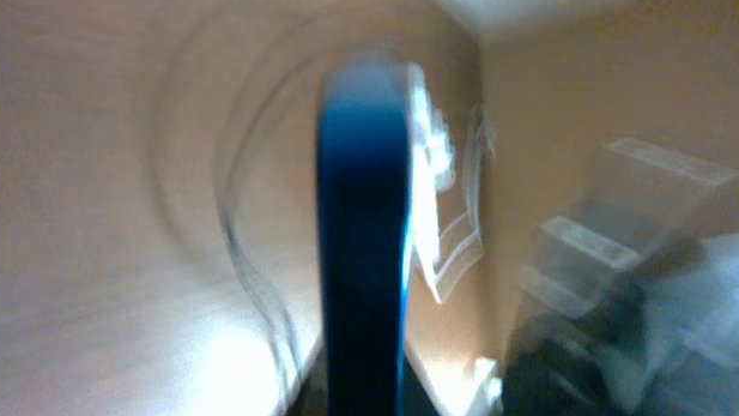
Input: So is the spot at 232,306 further from the camera than 14 cm, would you say? (Y/N)
Output: Y
Input: I need the depth offset of the spot at 482,152 relative to the spot at 397,14, please.
Output: 33.7 cm
Input: distance from camera to the spot at 19,296?
Output: 18.3 cm
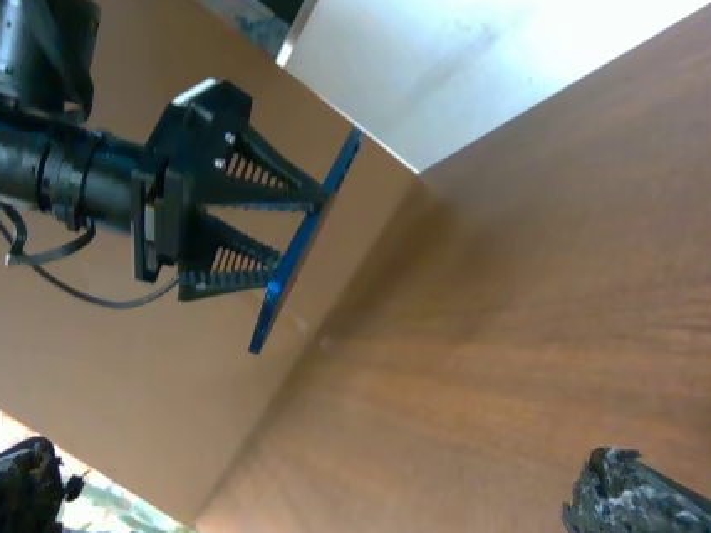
Input: So is the spot at 663,237 further from the camera than 30 cm, would you say? (Y/N)
Output: Y
Input: I need the depth offset of the spot at 631,19 relative to the spot at 710,173, please.
Output: 23.9 cm
Input: distance from camera to the spot at 306,119?
Output: 107.7 cm
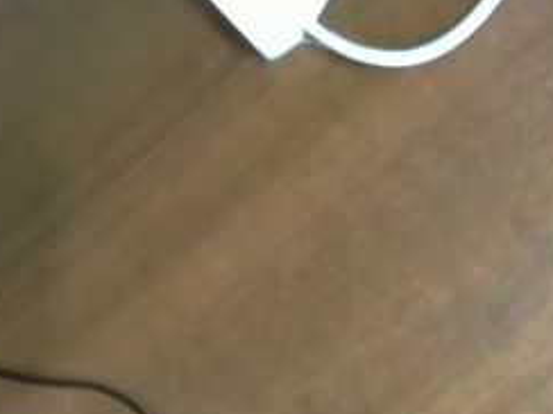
Input: So is the spot at 420,306 further from the camera than 28 cm, would you say? (Y/N)
Output: Y
Input: distance from camera to the spot at 318,390?
Output: 43.3 cm
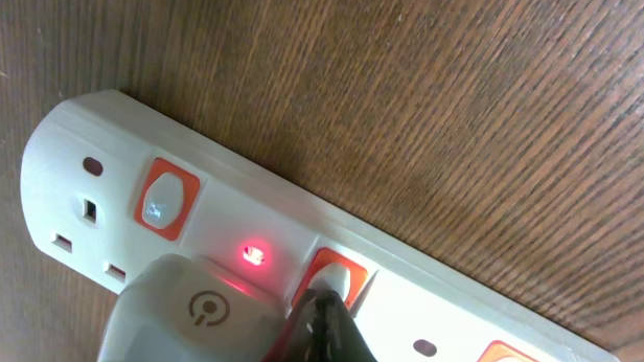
Input: So is the spot at 500,62 further from the camera than 10 cm, would you say? (Y/N)
Output: N
Input: distance from camera to the spot at 617,319?
Output: 10.2 cm
